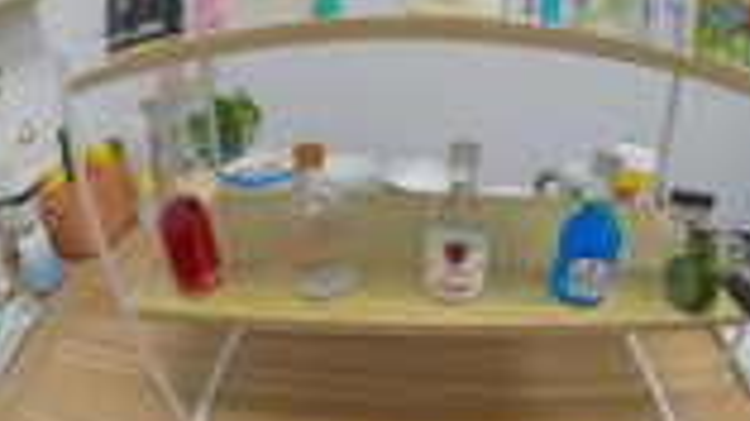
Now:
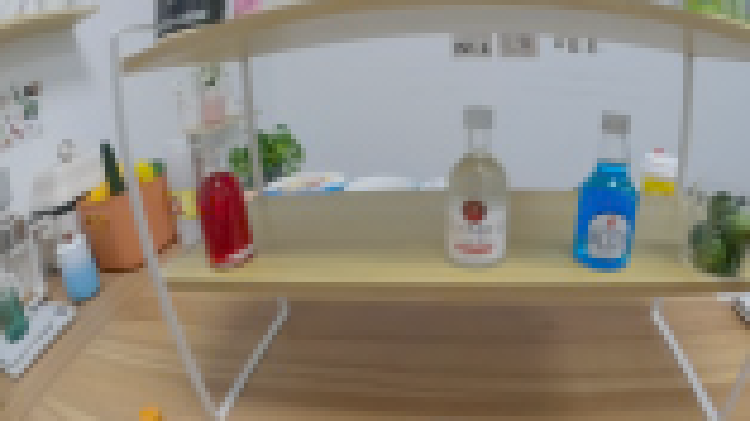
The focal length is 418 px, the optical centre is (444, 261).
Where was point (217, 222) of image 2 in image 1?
[183, 250]
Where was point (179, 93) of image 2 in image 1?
hidden
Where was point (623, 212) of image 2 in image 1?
[605, 257]
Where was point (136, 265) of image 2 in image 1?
[95, 252]
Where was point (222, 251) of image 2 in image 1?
[189, 278]
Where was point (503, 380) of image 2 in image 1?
[471, 384]
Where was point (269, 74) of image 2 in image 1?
hidden
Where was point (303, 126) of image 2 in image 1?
[262, 87]
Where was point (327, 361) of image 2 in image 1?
[296, 363]
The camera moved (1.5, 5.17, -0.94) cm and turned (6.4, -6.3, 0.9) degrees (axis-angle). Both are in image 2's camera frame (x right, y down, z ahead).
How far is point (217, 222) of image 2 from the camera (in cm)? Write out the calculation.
Match in image 1: (183, 250)
Lens distortion: too large to triangulate
Depth by eye: about 26.3 cm
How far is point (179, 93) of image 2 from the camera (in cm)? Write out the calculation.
Match in image 1: hidden, so can't triangulate
Depth by eye: about 115.2 cm
